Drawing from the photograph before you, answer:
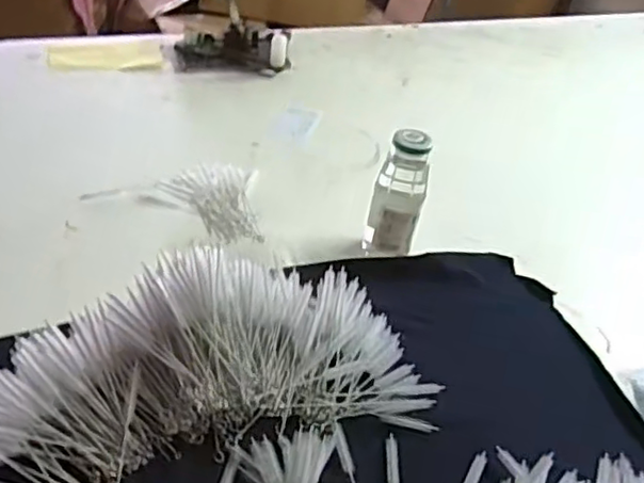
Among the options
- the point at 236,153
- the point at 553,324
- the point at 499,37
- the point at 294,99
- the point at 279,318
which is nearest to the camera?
the point at 279,318

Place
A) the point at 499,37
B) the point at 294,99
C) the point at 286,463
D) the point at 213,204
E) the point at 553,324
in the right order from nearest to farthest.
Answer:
the point at 286,463, the point at 553,324, the point at 213,204, the point at 294,99, the point at 499,37

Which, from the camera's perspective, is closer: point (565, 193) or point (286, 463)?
point (286, 463)

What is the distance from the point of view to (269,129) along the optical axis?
101.7 cm

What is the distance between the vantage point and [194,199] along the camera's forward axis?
2.773ft

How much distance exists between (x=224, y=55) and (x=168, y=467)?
771 mm

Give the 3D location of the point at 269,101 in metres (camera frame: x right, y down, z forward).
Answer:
(-0.089, -0.226, 1.084)

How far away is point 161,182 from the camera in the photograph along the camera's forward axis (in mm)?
857

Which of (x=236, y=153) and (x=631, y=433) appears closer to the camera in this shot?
(x=631, y=433)

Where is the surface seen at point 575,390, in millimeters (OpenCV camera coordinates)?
(244, 146, 688)

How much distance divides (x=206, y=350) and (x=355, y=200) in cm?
37.4

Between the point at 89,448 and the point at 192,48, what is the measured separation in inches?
30.64

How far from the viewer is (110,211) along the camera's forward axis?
0.811 metres

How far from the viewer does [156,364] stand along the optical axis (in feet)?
1.914

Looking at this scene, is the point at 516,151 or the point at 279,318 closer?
the point at 279,318

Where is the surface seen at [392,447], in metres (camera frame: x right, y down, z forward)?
(0.061, 0.184, 0.614)

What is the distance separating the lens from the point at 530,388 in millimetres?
684

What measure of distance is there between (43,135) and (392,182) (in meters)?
0.494

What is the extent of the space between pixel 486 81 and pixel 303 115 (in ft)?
1.099

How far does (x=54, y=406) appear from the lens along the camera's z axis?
21.15 inches

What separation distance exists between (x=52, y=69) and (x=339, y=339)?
70.6 cm

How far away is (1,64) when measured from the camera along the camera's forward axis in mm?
1018

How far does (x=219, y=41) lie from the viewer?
114.3 centimetres
